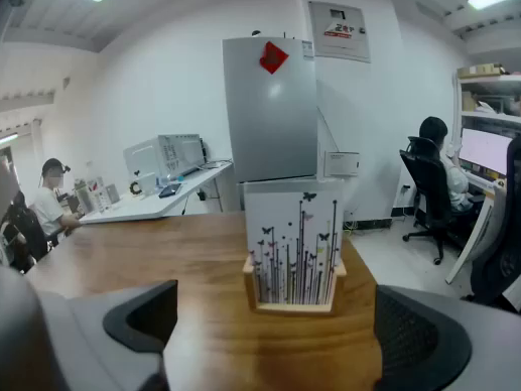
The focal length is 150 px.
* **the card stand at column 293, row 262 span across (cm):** 9.4
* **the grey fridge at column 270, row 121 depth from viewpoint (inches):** 31.1
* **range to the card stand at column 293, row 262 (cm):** 15.2
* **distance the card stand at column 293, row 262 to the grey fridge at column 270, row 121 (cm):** 86.4
